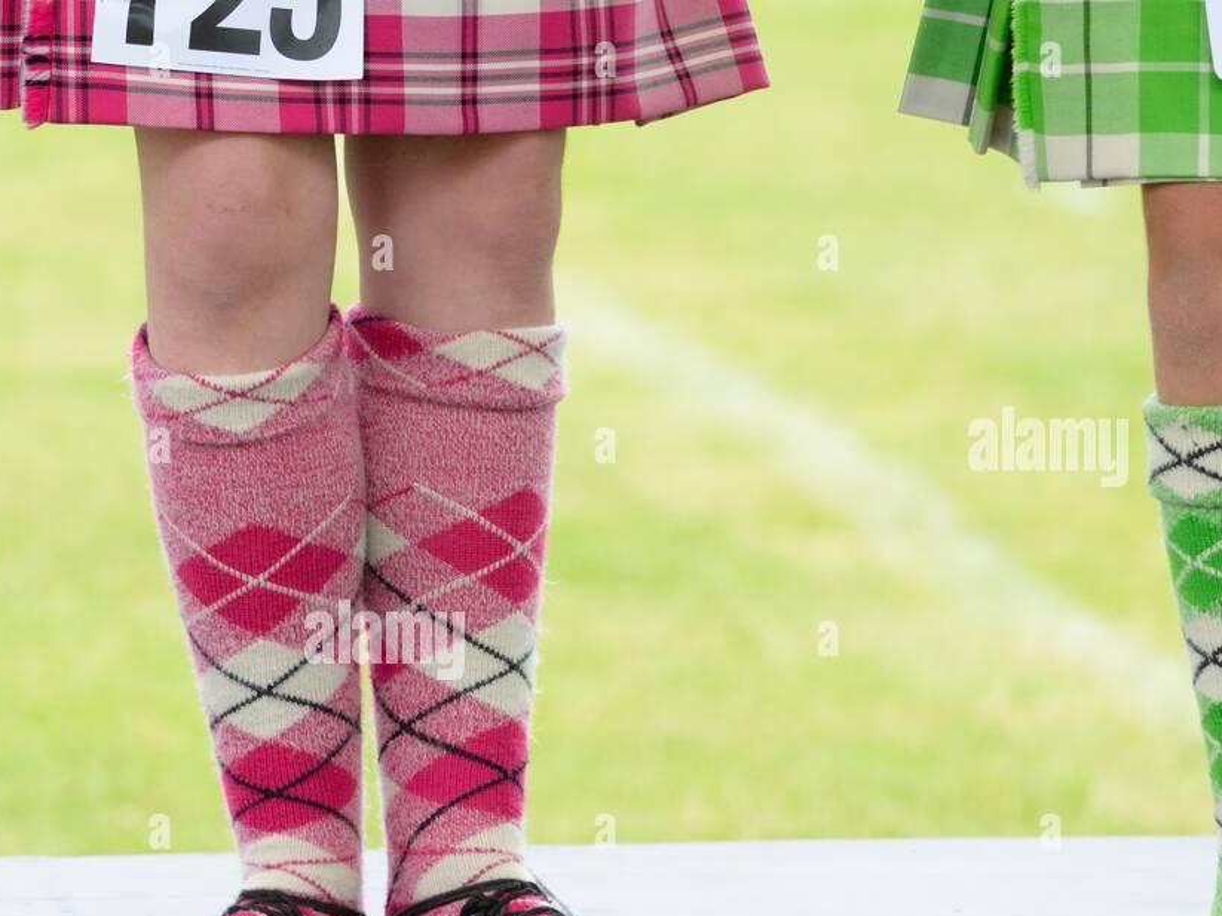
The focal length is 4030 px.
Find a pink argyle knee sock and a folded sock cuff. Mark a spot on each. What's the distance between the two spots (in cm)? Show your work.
Pink argyle knee sock: pixel (455, 590), depth ≈ 212.9 cm
Folded sock cuff: pixel (461, 361), depth ≈ 210.3 cm
Offset in the image plane ≈ 11.8 cm
Depth offset = 212.9 − 210.3 = 2.6 cm
Distance = √(offset in the image plane² + depth offset²) = √(11.8² + 2.6²) = 12.1 cm
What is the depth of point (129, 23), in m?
2.018
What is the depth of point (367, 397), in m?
2.134
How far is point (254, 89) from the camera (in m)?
2.016
